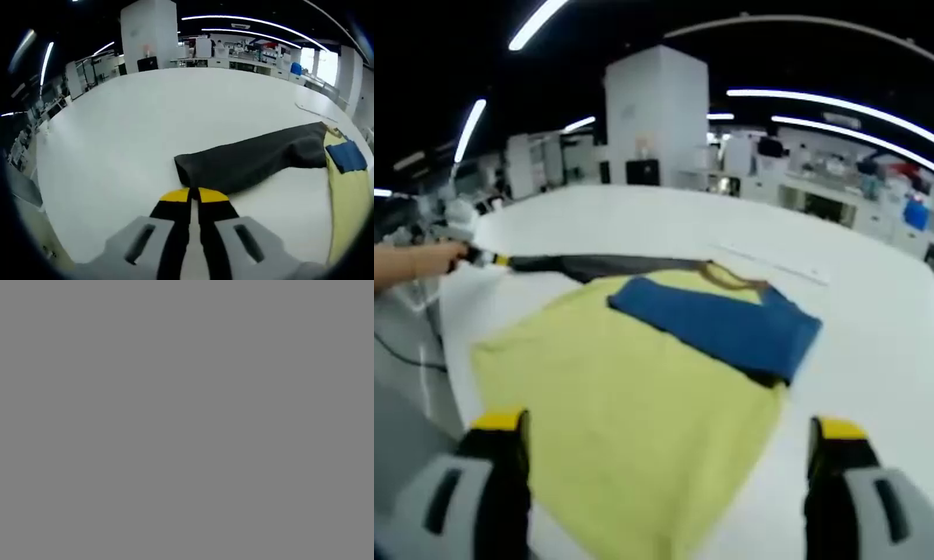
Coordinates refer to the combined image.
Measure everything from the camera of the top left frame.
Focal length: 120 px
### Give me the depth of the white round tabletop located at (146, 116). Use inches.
11.8 inches

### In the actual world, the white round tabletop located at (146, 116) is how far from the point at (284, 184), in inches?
12.8 inches

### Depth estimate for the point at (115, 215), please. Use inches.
4.4 inches

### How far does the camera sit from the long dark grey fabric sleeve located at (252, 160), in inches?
6.4 inches

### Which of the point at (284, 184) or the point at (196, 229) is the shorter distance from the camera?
the point at (196, 229)

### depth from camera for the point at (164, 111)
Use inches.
12.5 inches

